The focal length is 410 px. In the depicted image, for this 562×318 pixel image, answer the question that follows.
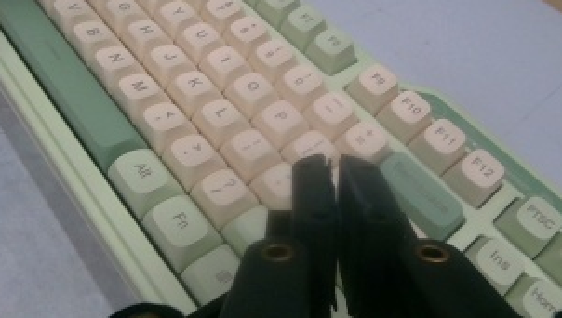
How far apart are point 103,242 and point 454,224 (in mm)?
123

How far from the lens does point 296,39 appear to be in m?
0.192

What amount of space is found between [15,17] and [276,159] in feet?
0.418

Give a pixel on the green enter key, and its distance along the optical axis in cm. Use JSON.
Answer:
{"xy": [421, 194], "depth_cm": 14.5}

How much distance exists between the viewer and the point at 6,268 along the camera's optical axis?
14.1cm

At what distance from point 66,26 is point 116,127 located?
0.063m

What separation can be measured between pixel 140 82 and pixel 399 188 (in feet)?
0.355

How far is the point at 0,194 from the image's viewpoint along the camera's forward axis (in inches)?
6.18

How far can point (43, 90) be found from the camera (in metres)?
0.166

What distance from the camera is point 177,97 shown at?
166mm

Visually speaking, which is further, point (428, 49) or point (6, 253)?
point (428, 49)

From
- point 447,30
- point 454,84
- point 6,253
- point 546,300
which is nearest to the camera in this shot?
point 546,300

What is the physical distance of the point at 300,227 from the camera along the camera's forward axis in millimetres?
77

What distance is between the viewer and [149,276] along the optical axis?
0.412ft

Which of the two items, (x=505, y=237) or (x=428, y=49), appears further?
(x=428, y=49)

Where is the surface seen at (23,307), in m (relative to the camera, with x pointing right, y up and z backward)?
(-0.085, -0.049, -0.134)

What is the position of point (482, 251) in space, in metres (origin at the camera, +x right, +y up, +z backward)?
(0.069, -0.032, -0.134)

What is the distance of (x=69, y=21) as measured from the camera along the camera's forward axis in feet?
0.589
